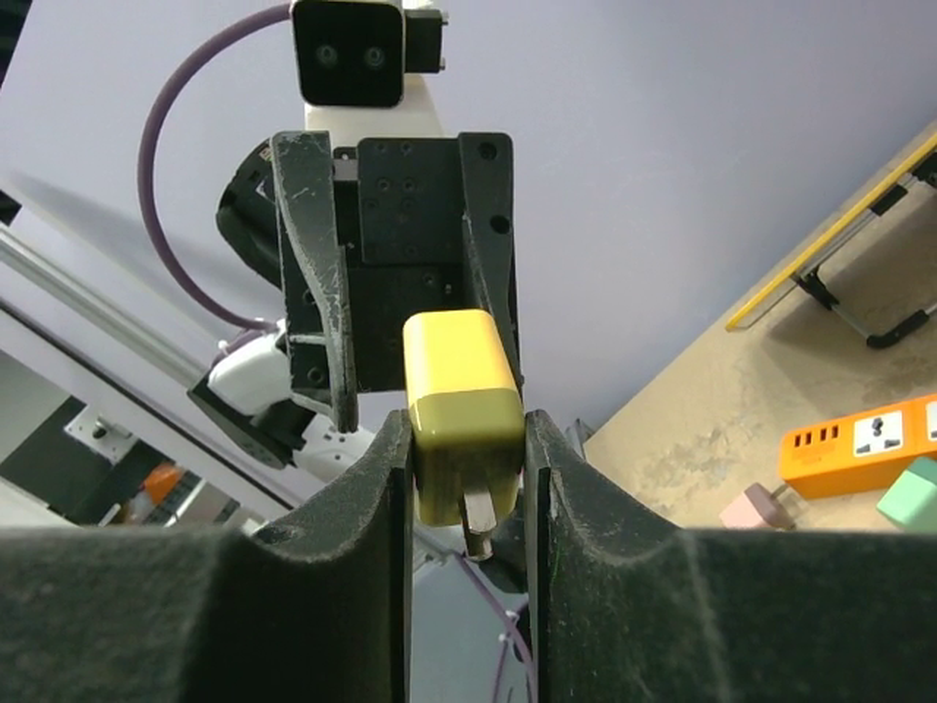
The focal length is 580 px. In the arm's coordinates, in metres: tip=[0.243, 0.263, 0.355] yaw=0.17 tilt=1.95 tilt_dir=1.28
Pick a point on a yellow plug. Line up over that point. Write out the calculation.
Yellow plug: pixel (463, 394)
Where the gripper would land: (473, 420)
Gap right in the picture: about 0.007 m
Gap up in the picture: about -0.011 m, ignoring height (the point only appears above the landing spot because of the viewpoint)
Picture right, in the arm's axes = (cos(yaw), sin(yaw)) = (cos(0.17), sin(0.17)) = (0.986, 0.169)
Picture up, in the arm's axes = (-sin(yaw), cos(yaw)) = (-0.169, 0.986)
Move = gap right * picture right + gap up * picture up = 0.007 * (0.986, 0.169) + (-0.011) * (-0.169, 0.986) = (0.009, -0.010) m
Target = tip + move = (0.243, 0.263) + (0.009, -0.010) = (0.252, 0.253) m
Length of the move = sqrt(0.009^2 + (-0.010)^2) = 0.013 m
Lined up to begin with (within 0.02 m)? 0.013 < 0.02, so yes
